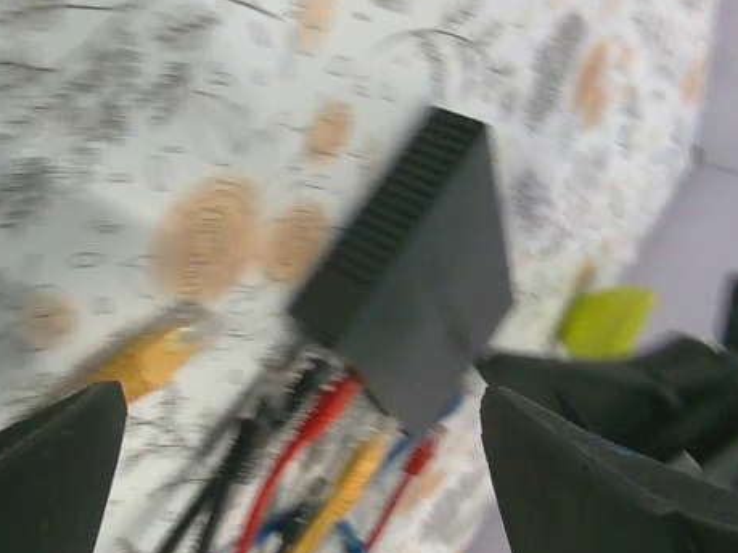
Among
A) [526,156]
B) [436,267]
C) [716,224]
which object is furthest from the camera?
[716,224]

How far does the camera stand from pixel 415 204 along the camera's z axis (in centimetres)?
22.9

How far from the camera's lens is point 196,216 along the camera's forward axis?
0.171 meters

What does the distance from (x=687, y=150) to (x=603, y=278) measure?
19.2 centimetres

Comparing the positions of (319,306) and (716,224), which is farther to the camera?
(716,224)

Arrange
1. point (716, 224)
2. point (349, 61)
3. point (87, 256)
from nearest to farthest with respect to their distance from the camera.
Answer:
point (87, 256)
point (349, 61)
point (716, 224)

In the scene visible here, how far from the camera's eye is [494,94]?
29.1 centimetres

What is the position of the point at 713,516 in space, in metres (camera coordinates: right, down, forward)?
(0.039, 0.028, 0.074)

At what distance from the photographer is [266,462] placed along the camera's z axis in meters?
0.253

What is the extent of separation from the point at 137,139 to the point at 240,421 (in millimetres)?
121

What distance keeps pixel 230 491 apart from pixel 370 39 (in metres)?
0.163

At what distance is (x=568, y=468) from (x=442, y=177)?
0.149 meters

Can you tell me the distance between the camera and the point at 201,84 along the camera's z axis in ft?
0.509

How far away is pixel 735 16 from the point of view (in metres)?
0.579

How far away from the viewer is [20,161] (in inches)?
4.89

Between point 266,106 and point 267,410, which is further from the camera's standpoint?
point 267,410

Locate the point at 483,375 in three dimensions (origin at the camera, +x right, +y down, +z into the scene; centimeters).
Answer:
(5.2, 4.5, 29.2)

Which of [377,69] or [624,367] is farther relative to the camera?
[624,367]

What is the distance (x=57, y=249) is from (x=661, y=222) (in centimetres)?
85.3

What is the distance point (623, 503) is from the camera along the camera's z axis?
0.274 ft

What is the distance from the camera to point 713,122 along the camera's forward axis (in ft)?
2.472

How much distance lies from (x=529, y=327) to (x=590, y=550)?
1.505 feet

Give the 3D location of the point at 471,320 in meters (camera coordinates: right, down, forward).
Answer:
(0.050, 0.022, 0.319)
